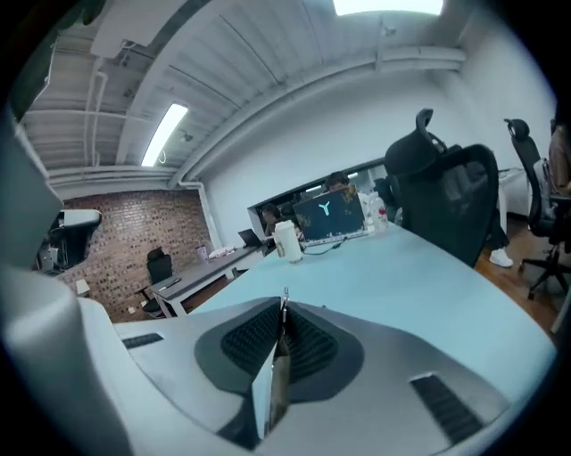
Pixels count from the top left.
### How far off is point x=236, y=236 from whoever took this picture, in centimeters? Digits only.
261.7

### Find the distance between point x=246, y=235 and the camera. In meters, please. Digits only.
1.394

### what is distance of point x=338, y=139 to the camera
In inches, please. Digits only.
64.9

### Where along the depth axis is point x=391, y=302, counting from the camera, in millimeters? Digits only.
203

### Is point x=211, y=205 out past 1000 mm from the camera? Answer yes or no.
yes

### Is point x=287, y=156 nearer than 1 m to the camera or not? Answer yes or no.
no

